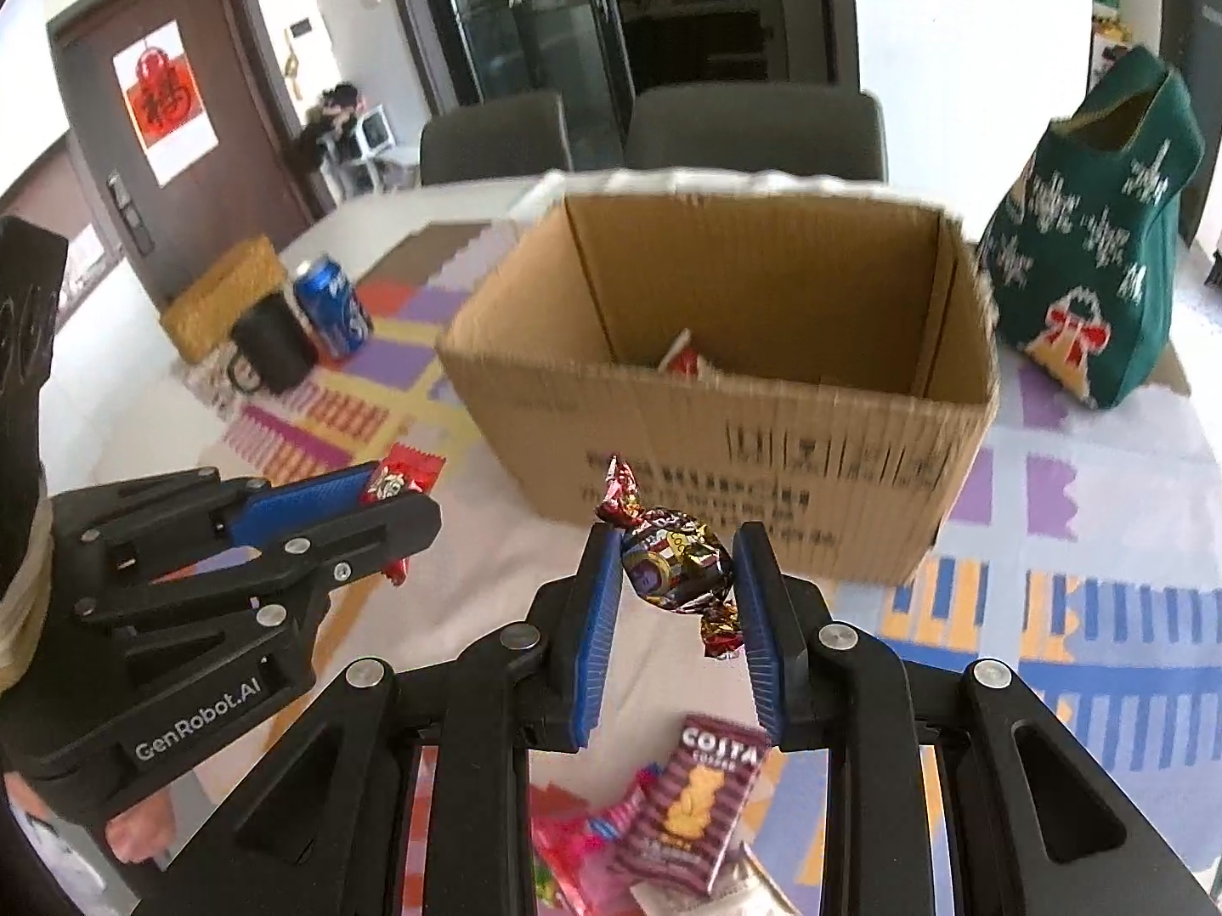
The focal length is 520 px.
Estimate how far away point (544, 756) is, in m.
0.217
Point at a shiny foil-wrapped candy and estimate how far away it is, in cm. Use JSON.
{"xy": [676, 564], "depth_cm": 10.1}
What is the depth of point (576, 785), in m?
0.205
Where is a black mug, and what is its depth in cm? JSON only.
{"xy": [270, 338], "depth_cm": 44.4}
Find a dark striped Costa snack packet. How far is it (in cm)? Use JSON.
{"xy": [676, 840], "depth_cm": 16.2}
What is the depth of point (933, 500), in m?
0.181
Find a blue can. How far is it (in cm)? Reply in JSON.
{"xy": [322, 288], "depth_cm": 43.9}
